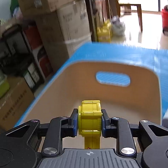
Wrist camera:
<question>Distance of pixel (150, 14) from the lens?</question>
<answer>roughly 2.30 metres</answer>
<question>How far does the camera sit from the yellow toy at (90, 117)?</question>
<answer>roughly 0.11 metres</answer>
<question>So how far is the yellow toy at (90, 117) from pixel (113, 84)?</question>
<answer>roughly 0.20 metres</answer>
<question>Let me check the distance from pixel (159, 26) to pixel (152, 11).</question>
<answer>roughly 0.90 metres</answer>
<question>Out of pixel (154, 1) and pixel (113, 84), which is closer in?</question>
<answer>pixel (113, 84)</answer>
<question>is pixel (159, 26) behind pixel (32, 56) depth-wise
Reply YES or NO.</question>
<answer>YES</answer>
